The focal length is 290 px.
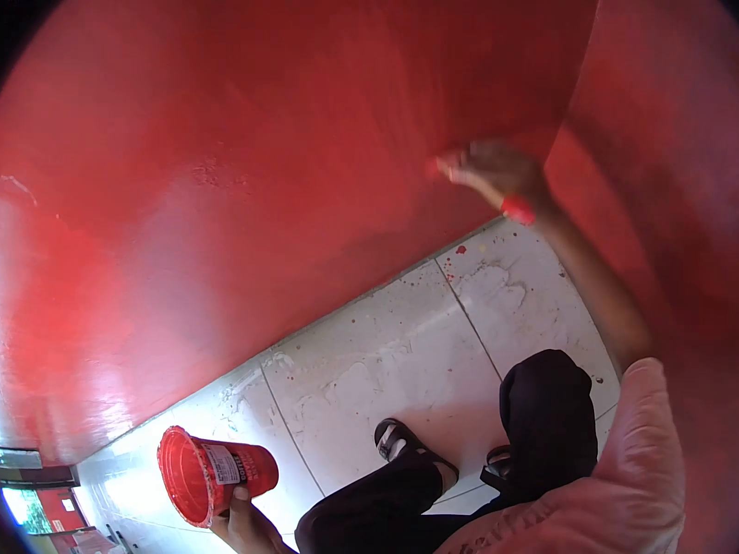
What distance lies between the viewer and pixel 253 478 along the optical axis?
0.195m

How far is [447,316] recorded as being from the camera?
2.214ft

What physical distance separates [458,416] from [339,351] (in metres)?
0.353

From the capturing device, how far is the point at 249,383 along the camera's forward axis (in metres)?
0.800

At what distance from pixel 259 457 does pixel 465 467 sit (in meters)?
0.576

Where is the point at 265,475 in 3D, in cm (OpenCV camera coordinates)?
(-10.5, 19.0, 21.3)

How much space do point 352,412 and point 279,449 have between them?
0.287 m

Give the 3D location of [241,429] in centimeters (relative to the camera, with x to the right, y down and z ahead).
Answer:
(-43.0, 49.3, 77.1)

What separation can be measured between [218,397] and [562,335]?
3.507 feet

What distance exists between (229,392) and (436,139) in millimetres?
929

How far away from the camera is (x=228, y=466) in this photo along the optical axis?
17.8cm

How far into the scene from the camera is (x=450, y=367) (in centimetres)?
64.8

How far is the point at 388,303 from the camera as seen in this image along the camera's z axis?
728 millimetres

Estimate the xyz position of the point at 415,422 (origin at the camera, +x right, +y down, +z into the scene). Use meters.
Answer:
(0.111, 0.364, 0.641)

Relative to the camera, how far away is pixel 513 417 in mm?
344

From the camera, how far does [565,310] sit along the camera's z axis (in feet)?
1.901

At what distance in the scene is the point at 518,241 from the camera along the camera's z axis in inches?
25.91
